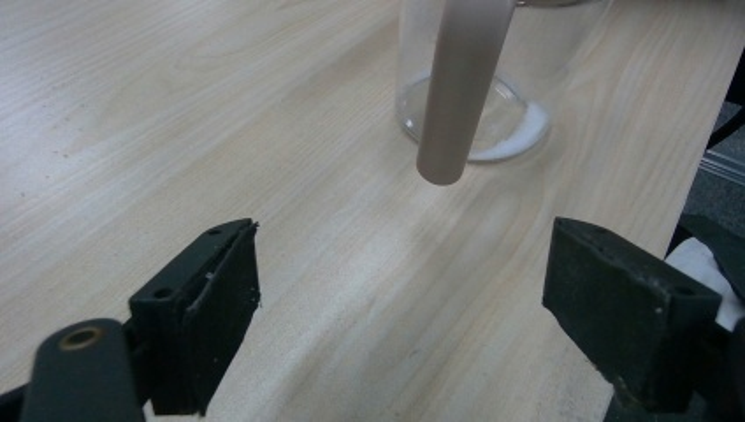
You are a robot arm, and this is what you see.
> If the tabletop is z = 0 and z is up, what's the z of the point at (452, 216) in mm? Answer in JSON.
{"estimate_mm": 0}
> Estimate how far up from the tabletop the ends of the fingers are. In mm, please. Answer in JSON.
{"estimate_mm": 40}
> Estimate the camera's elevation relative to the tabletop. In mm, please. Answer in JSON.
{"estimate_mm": 138}
